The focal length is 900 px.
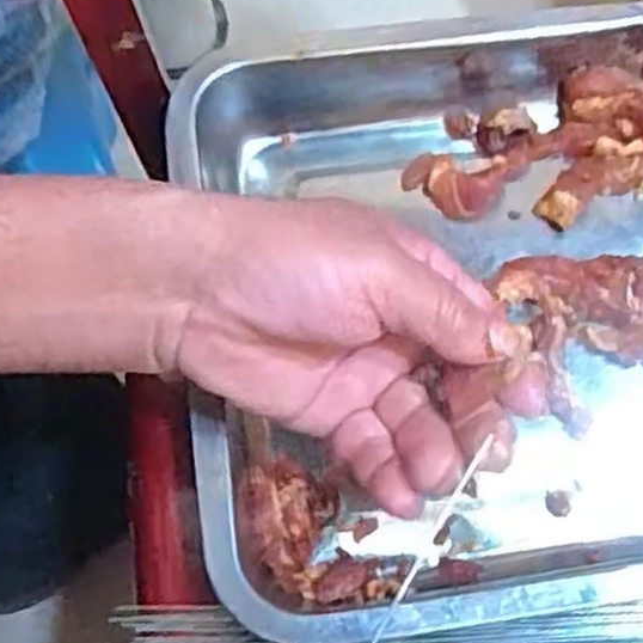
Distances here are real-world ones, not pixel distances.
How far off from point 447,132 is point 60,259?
22.0 centimetres

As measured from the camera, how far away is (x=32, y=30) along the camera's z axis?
67.1cm

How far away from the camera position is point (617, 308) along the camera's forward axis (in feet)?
1.25

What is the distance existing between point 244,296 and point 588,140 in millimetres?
222

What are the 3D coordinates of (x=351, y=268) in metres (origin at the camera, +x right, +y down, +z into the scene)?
(0.010, -0.016, 0.287)

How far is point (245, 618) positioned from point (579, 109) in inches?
11.07

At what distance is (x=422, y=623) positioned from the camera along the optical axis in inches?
12.52

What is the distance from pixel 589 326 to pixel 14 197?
230mm

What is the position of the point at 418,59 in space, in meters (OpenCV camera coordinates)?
(0.046, -0.119, 0.425)

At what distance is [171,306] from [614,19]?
0.26 metres

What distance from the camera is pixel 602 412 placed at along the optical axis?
0.58 meters

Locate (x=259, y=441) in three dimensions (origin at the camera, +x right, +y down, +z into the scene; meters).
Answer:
(-0.025, 0.051, 0.381)

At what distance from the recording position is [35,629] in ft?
2.55

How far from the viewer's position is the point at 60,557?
675 millimetres

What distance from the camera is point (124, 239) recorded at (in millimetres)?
292

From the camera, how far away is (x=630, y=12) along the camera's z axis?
0.42m

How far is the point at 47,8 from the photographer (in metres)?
0.68

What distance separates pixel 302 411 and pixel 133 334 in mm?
64
